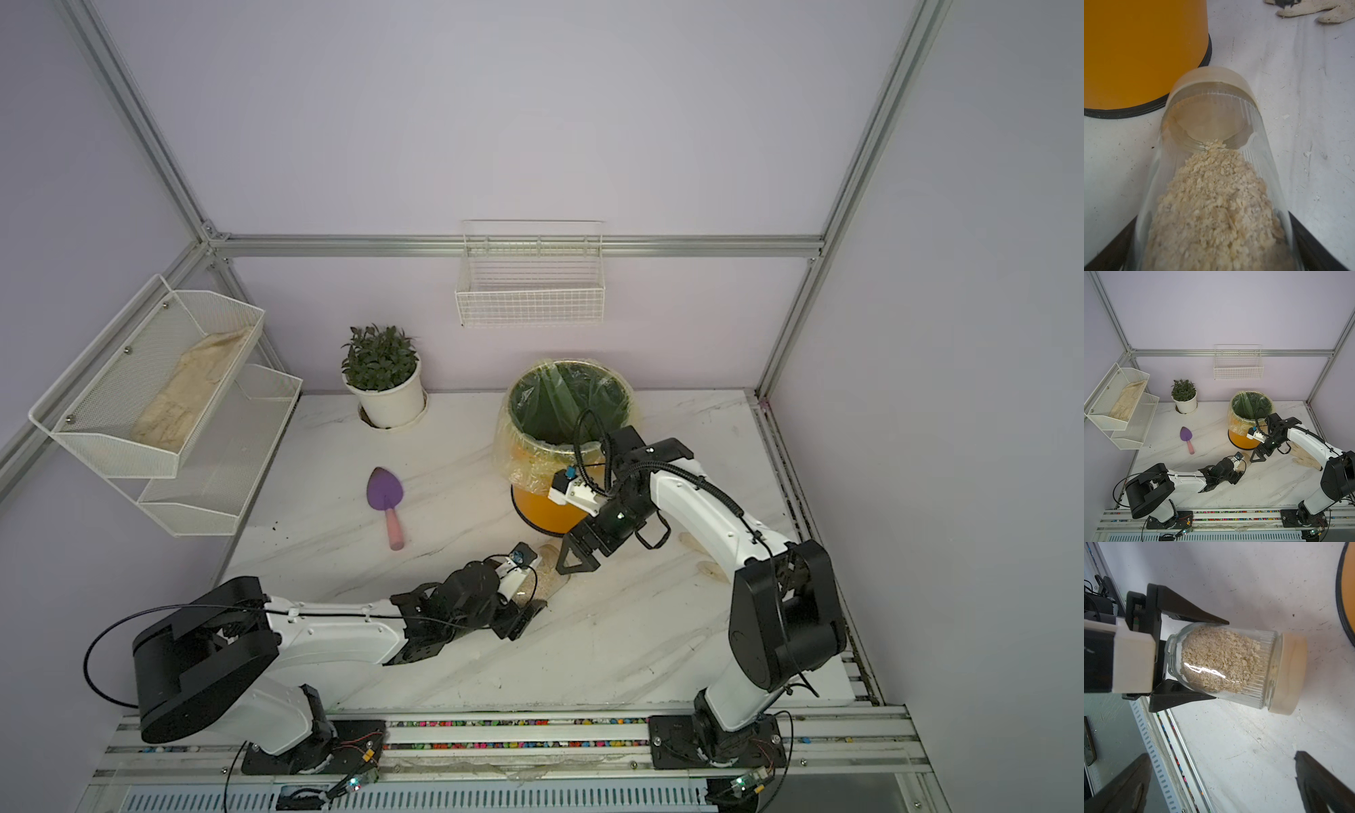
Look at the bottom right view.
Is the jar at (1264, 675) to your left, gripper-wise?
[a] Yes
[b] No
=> [b]
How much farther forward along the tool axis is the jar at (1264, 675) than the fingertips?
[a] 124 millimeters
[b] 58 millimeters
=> [b]
